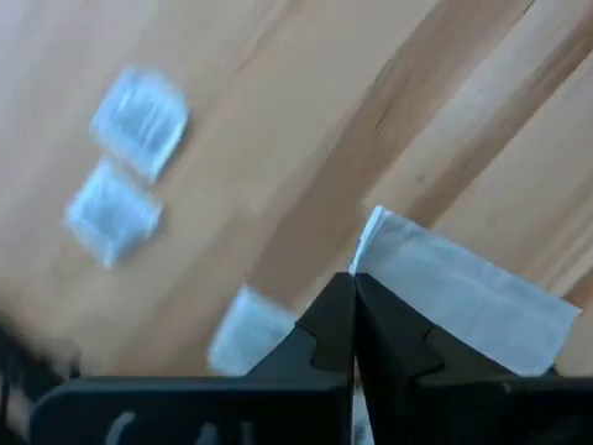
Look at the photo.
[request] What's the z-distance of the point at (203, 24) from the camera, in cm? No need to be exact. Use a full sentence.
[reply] The camera is separated from the point at (203, 24) by 25 centimetres.
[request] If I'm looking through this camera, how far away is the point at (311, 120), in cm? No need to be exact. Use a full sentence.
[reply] Relative to the camera, the point at (311, 120) sits at a depth of 25 centimetres.
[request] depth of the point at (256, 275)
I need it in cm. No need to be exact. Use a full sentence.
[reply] In this image, the depth of the point at (256, 275) is roughly 26 centimetres.
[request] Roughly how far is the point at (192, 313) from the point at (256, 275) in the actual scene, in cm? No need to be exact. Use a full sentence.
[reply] The point at (256, 275) lies at a distance from the point at (192, 313) of about 5 centimetres.
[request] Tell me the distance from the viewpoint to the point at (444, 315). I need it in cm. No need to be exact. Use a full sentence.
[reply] Seen from the camera, the point at (444, 315) lies at a depth of 12 centimetres.
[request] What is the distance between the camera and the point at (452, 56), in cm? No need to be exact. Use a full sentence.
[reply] The z-distance from the camera to the point at (452, 56) is 23 centimetres.
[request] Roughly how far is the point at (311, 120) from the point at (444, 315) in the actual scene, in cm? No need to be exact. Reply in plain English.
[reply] Straight-line distance, the point at (311, 120) to the point at (444, 315): 16 centimetres.
